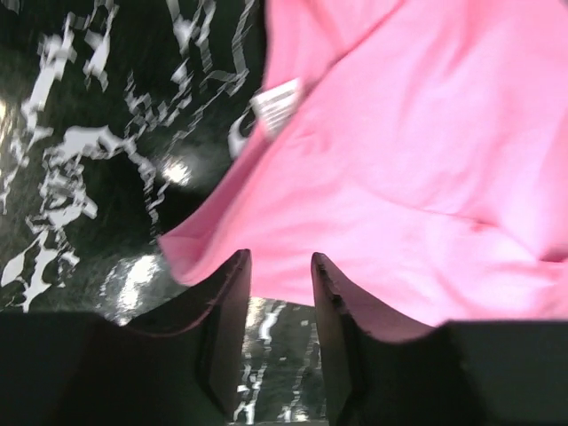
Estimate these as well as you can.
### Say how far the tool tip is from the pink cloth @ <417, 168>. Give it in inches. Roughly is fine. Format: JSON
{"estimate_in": 7}

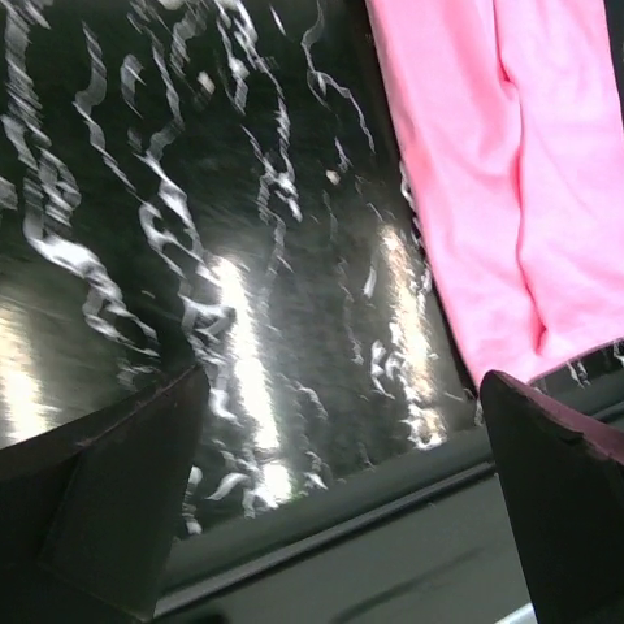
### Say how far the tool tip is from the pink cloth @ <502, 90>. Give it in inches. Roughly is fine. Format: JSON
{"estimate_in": 12}

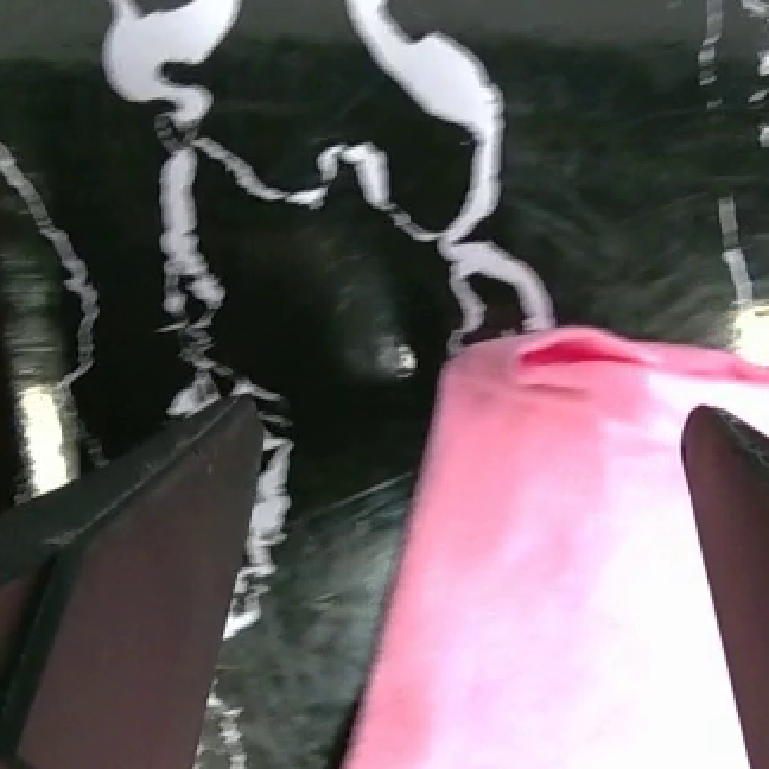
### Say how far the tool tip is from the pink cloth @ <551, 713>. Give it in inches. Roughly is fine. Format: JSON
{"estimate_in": 3}

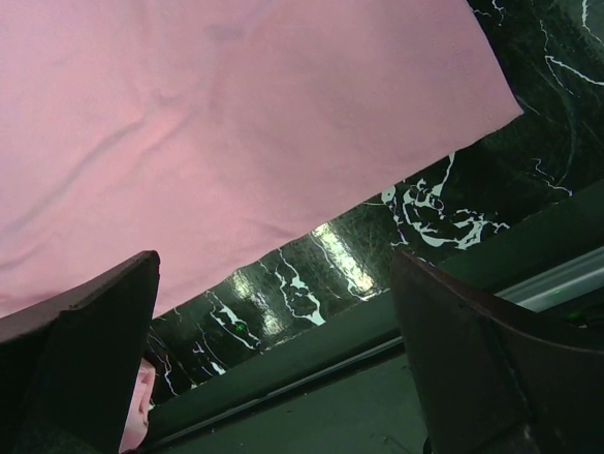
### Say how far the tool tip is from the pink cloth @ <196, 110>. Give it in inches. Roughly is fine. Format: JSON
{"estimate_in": 6}

